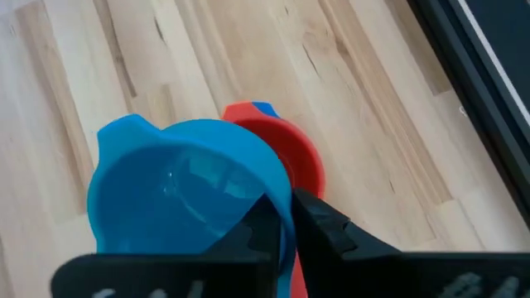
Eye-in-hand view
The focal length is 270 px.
Q: you're the gripper. is the red cup seen at (289,149) less than 0.08 meters from your fingertips? Write 1 for yes and 0 for no.
A: 1
Q: Do you know how far the fingertips are from the light blue measuring cup seen at (186,194), in metres? Round it.
A: 0.05
